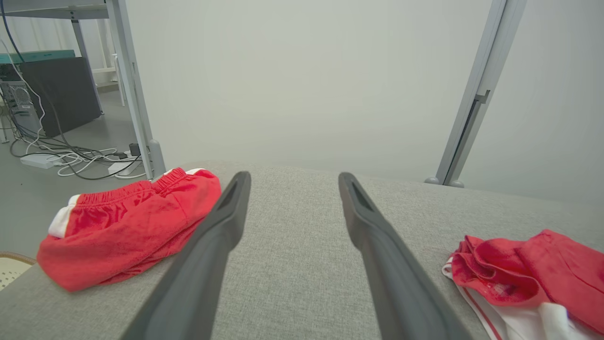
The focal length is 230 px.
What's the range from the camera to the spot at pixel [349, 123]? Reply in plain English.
Judging by eye, the spot at pixel [349, 123] is 666 millimeters from the camera.
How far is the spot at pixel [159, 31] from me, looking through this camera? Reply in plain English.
Judging by eye, the spot at pixel [159, 31] is 660 millimeters from the camera.
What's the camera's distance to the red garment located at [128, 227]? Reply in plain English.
The red garment located at [128, 227] is at a depth of 203 millimeters.
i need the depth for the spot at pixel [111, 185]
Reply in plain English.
The distance from the camera to the spot at pixel [111, 185] is 982 millimeters.
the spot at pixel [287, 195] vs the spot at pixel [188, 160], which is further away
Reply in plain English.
Between the spot at pixel [287, 195] and the spot at pixel [188, 160], the greater distance from the camera belongs to the spot at pixel [188, 160].
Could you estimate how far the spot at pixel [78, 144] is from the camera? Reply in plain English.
In camera coordinates, the spot at pixel [78, 144] has a depth of 1318 millimeters.
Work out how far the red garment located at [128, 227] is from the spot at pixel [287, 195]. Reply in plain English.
Taking depth into account, the red garment located at [128, 227] and the spot at pixel [287, 195] are 197 millimeters apart.
